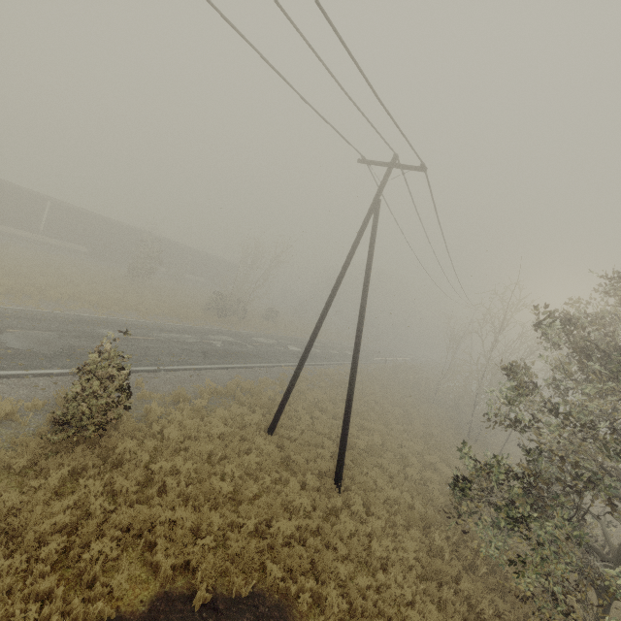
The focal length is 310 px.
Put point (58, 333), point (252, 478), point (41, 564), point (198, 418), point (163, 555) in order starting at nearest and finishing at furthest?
point (41, 564)
point (163, 555)
point (252, 478)
point (198, 418)
point (58, 333)

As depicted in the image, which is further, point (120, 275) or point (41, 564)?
point (120, 275)

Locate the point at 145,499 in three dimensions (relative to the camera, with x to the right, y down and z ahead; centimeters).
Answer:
(-427, 487, 802)

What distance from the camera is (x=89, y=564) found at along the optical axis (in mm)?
5930

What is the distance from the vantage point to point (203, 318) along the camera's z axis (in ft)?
93.9

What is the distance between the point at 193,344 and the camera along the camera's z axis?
20.1 metres

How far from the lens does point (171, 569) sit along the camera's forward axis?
662 centimetres

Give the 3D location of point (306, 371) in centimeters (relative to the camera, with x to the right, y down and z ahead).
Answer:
(-35, 481, 2462)

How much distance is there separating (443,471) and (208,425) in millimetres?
11890

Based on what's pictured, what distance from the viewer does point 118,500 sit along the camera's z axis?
7562 mm

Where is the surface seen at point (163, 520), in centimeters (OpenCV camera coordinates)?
(-355, 507, 749)

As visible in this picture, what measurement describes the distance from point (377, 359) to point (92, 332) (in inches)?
1261

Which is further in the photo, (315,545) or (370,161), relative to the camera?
(370,161)

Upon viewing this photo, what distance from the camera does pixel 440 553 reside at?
1020 cm

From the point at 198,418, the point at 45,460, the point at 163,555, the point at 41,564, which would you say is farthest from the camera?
the point at 198,418

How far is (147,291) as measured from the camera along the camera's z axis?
30781 mm

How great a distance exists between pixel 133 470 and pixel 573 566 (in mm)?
10841

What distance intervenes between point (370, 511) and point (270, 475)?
3.87 meters

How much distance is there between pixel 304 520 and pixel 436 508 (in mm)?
6920

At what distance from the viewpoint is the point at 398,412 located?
22797 millimetres

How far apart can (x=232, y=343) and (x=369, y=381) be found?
41.4 ft

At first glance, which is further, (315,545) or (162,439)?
(162,439)
